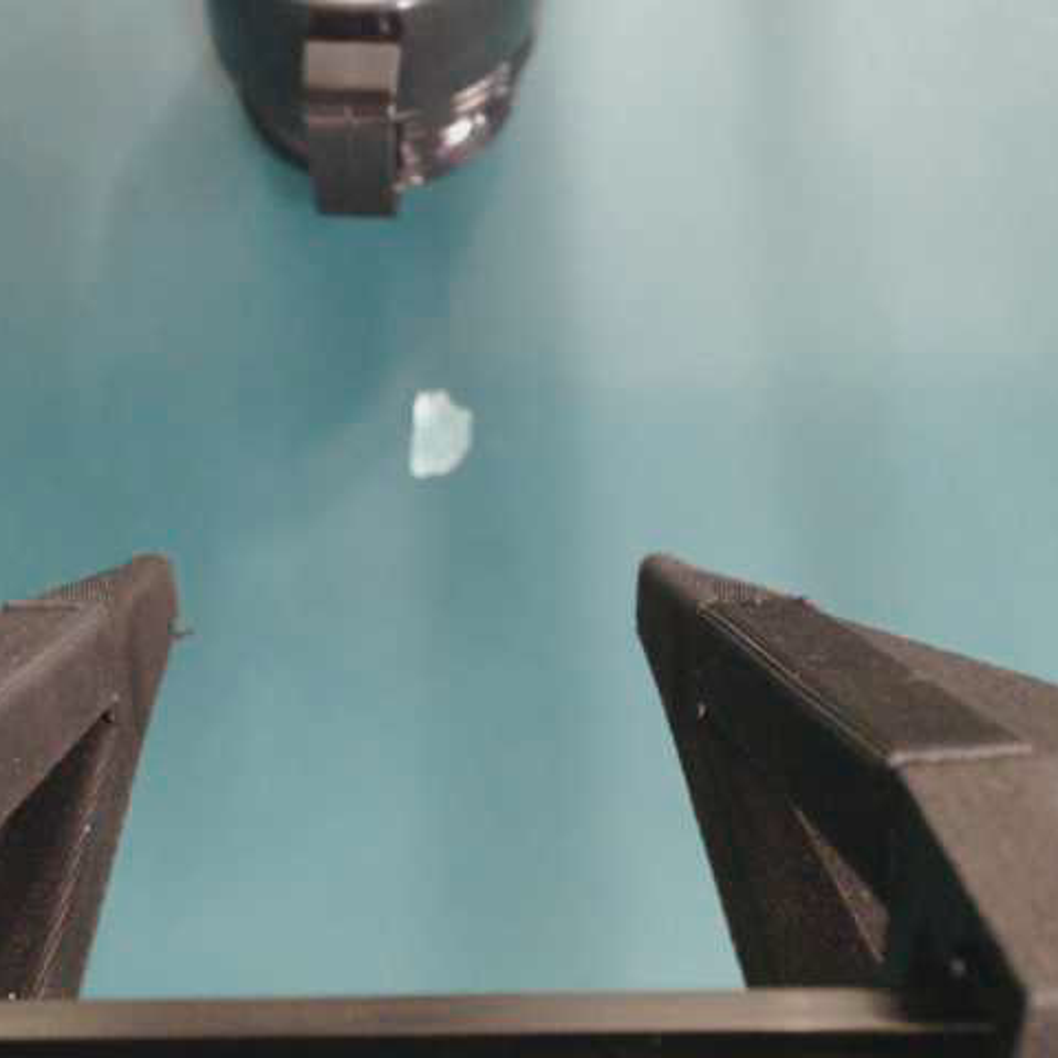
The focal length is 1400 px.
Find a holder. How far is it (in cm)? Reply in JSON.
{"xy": [408, 76], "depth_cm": 26.0}
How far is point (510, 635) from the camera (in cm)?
27.6
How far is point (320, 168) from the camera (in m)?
0.257
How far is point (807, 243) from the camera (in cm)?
30.2
